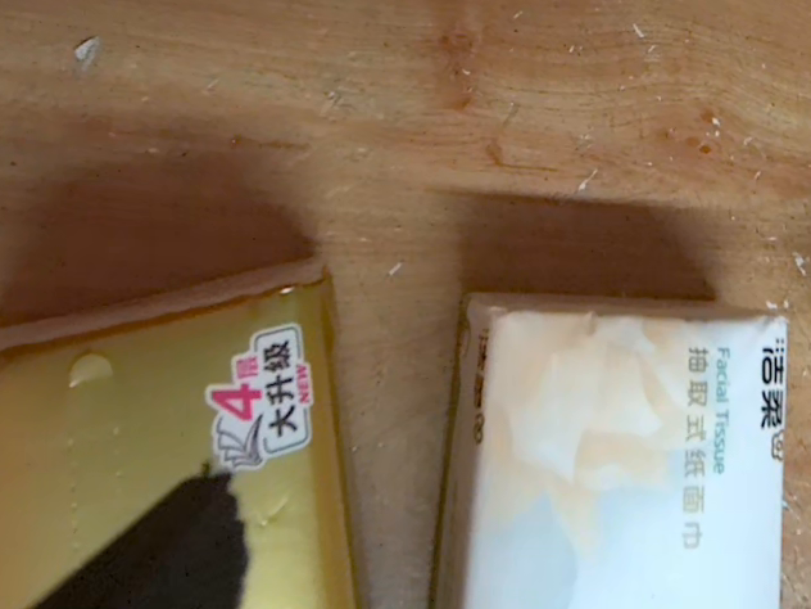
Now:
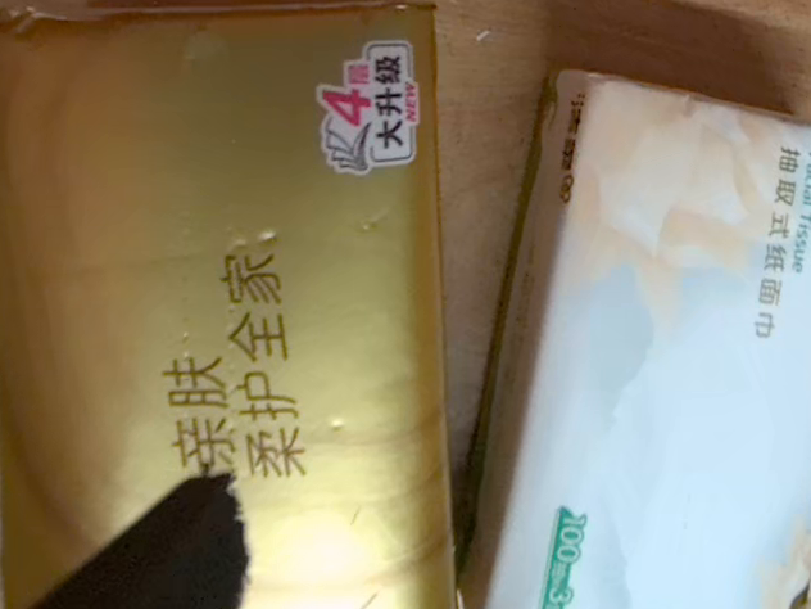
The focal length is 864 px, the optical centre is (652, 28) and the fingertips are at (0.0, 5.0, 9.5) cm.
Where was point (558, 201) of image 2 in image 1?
[473, 440]
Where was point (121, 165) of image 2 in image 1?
[10, 506]
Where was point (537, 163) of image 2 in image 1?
[458, 393]
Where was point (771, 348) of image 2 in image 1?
[700, 558]
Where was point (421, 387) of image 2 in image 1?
out of view
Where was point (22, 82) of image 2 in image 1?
out of view
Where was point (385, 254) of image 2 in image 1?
[286, 546]
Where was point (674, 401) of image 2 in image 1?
out of view
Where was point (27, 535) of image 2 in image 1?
out of view
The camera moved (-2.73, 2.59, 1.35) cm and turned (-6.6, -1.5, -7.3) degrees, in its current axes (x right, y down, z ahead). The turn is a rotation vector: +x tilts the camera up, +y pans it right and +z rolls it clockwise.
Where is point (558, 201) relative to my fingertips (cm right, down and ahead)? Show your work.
Same point in image 1: (473, 440)
Lens distortion: small, but non-square pixels can throw off triangulation
Depth by eye ≈ 22.2 cm
Right of the camera ≈ -2.4 cm
Down from the camera ≈ 4.2 cm
Offset = (right, down, depth) - fingertips = (-2.4, 4.2, 22.2) - (0.0, 5.0, 9.5) = (-2.4, -0.8, 12.7) cm
Between the fingers? no
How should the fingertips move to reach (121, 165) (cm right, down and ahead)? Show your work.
Same point in image 1: (10, 506)
Lens distortion: small, but non-square pixels can throw off triangulation
Depth by eye ≈ 16.2 cm
Right of the camera ≈ -10.0 cm
Down from the camera ≈ 2.4 cm
Offset = (right, down, depth) - fingertips = (-10.0, 2.4, 16.2) - (0.0, 5.0, 9.5) = (-10.0, -2.6, 6.7) cm
Between the fingers? no
